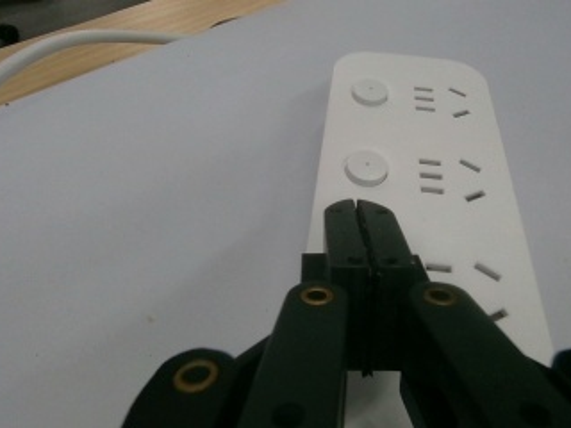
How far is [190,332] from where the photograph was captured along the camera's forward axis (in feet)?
0.431

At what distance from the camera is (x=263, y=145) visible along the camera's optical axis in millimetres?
182

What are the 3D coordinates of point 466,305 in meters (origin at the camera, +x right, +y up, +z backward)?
(0.032, -0.016, -0.066)

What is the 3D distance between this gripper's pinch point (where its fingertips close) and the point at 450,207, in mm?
36

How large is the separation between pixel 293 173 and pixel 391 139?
4.9cm

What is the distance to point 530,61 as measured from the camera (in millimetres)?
219

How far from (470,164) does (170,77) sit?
161mm

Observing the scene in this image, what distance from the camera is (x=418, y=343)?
0.066 m

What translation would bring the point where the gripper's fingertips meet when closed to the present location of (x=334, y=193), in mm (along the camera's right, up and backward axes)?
(-3, 14, -12)

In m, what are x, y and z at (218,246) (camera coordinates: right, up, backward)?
(-0.025, -0.013, -0.150)

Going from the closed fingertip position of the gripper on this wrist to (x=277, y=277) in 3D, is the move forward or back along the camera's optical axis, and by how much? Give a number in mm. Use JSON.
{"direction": "forward", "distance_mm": 29}

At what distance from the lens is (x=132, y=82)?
0.693 ft

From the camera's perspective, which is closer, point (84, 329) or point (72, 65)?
point (84, 329)

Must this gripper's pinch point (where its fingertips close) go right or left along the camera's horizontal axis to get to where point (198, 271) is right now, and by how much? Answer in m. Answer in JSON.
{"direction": "left", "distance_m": 0.050}

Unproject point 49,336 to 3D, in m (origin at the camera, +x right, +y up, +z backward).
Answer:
(-0.077, -0.040, -0.133)

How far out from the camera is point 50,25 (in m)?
1.443

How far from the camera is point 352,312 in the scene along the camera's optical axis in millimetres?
77

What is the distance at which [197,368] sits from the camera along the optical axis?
6.2 centimetres

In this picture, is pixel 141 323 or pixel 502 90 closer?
pixel 141 323

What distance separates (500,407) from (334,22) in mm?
249

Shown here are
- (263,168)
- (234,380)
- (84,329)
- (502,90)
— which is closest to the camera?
(234,380)

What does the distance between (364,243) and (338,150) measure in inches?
2.25

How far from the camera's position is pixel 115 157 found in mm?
180

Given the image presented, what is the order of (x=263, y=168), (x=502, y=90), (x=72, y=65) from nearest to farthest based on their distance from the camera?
1. (x=263, y=168)
2. (x=502, y=90)
3. (x=72, y=65)

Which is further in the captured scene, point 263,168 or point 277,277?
point 263,168

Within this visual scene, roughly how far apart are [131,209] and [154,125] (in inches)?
1.97
